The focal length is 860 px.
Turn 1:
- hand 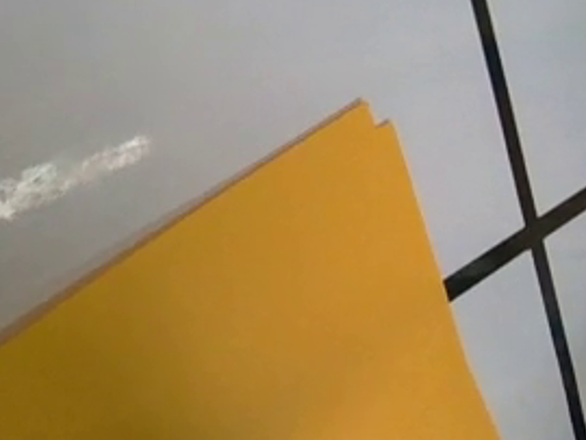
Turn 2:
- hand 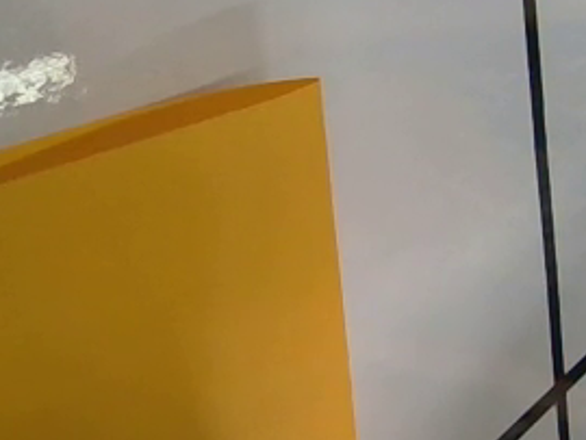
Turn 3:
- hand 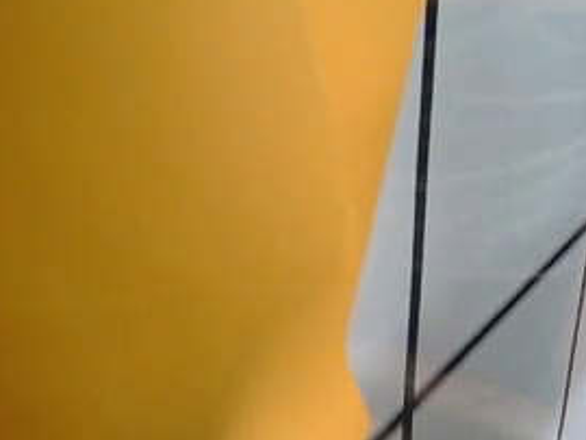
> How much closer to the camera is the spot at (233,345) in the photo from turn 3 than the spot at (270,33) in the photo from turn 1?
1.0 inches
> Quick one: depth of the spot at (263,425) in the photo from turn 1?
4.5 inches
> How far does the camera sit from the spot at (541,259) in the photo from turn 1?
6.1 inches
